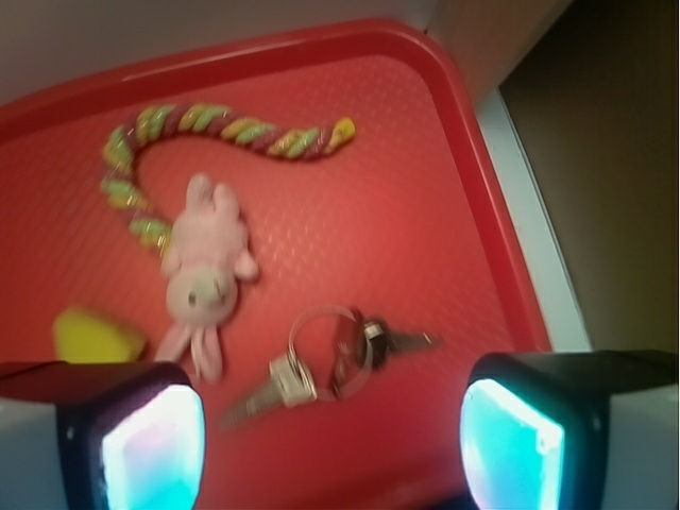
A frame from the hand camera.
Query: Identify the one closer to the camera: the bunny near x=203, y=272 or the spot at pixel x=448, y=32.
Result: the bunny near x=203, y=272
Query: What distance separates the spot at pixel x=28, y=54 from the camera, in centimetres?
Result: 21.7 centimetres
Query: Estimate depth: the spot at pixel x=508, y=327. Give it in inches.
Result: 10.6 inches
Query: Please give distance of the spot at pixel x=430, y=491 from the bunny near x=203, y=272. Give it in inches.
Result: 8.4 inches
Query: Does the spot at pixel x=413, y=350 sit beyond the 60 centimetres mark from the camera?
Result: no
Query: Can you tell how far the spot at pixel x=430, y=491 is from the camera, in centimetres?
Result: 23.1 centimetres
